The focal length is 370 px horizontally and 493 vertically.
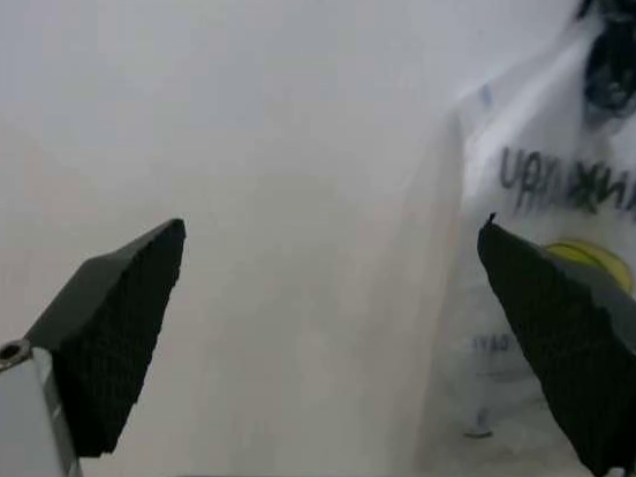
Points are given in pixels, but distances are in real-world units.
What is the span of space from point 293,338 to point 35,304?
289 mm

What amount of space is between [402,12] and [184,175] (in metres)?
0.251

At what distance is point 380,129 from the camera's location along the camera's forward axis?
394 mm

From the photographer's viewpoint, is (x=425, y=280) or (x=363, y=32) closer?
(x=363, y=32)

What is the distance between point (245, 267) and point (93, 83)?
20.5cm

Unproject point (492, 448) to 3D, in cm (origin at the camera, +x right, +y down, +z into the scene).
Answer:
(19.1, 17.3, 42.1)

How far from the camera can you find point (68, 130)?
0.357 m

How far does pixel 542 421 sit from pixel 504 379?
86mm

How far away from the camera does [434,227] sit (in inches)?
16.76

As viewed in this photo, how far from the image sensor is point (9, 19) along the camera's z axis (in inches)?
12.93

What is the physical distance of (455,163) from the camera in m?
0.410

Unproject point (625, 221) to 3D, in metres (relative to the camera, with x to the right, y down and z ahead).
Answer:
(0.320, -0.013, 0.405)

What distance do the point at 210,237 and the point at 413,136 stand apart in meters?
0.231

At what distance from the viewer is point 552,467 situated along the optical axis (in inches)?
18.59

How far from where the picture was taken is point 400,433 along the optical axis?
19.21 inches

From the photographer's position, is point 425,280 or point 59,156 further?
point 425,280

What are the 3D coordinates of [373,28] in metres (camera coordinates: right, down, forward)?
(0.055, -0.156, 0.369)

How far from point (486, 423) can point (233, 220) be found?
31.8 centimetres

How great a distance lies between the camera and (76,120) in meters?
0.356

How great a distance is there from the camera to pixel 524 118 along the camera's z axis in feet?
1.187
